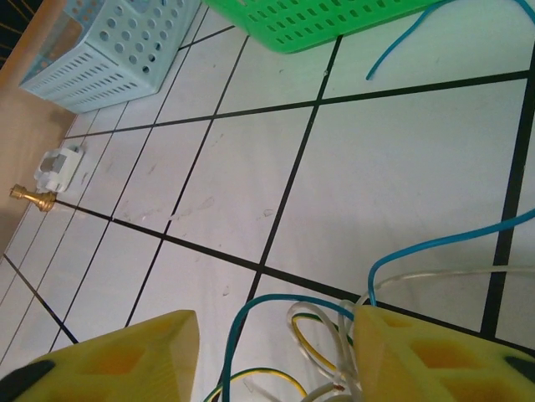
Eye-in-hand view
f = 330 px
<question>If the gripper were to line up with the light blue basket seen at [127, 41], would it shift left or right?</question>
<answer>Left.</answer>
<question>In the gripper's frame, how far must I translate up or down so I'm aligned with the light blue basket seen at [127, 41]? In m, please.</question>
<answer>Up by 0.072m.</answer>
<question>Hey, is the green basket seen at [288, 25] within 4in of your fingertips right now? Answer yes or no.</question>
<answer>No.</answer>
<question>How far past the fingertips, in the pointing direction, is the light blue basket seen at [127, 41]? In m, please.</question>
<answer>0.285m.</answer>
